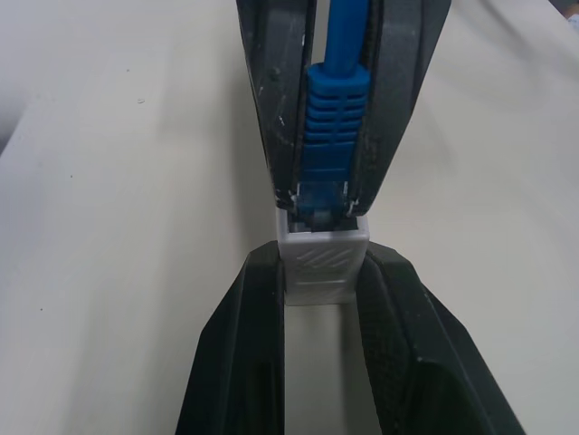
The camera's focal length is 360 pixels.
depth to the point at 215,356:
61 millimeters.
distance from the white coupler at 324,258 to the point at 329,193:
17 millimeters.
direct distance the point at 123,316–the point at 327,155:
72 millimeters.
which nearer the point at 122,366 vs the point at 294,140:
The point at 294,140.
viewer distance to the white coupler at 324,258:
81 millimeters.
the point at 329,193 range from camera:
71 millimeters.
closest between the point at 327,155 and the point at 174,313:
The point at 327,155.
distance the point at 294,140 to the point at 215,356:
40 millimeters.
